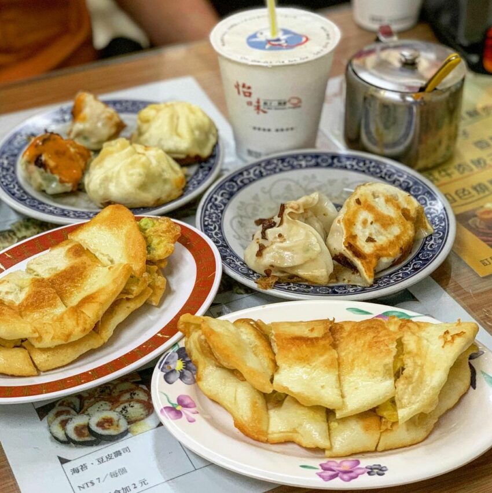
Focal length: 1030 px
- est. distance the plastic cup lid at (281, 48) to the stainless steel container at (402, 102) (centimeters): 9.8
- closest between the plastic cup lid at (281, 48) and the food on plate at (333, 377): food on plate
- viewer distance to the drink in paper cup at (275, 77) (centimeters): 75.6
